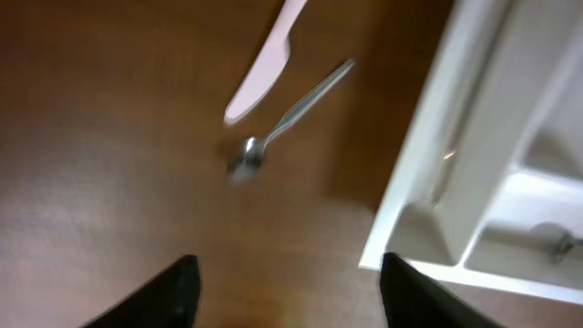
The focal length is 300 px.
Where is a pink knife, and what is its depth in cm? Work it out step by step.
Pixel: (268, 66)
Edges: (257, 57), (281, 70)
Size in pixels = sqrt((281 - 257)^2 + (70 - 57)^2) = 27 px
Real size ≈ 2.2 cm
Distance from the camera = focal length * real size / size in pixels = 300 * 2.2 / 27 = 24.4 cm
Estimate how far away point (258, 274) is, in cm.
30.8
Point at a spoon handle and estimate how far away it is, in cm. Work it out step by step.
Pixel: (296, 112)
Edges: (265, 142), (351, 59)
Size in pixels = sqrt((351 - 265)^2 + (142 - 59)^2) = 120 px
Real size ≈ 10.1 cm
Distance from the camera = focal length * real size / size in pixels = 300 * 10.1 / 120 = 25.2 cm
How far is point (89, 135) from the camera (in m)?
0.251
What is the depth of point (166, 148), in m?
0.259
